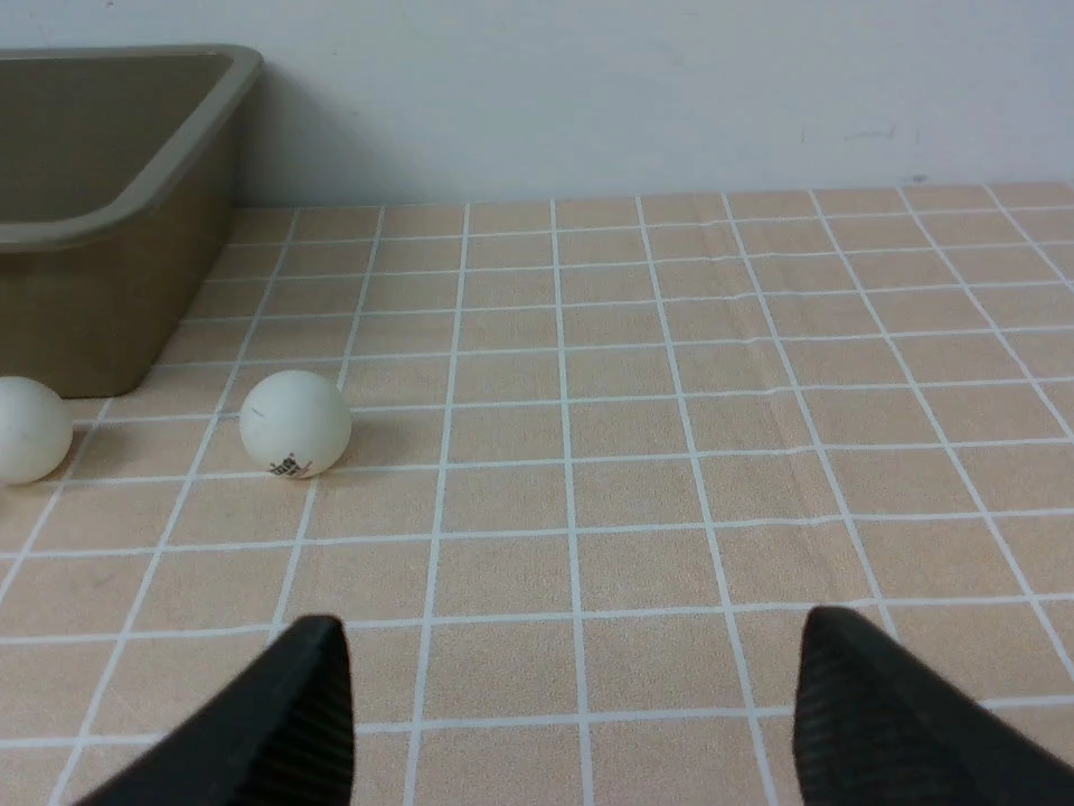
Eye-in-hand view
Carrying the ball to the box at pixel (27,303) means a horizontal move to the left in the frame.
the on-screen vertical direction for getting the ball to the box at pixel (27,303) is up
